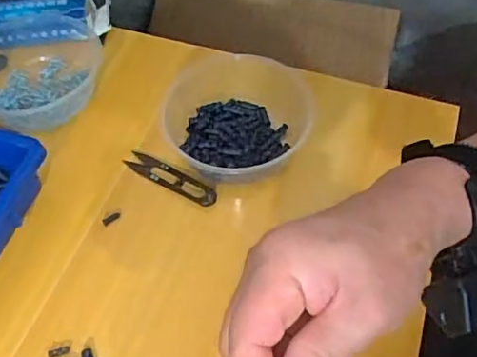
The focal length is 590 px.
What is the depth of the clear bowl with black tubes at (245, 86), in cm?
57.9
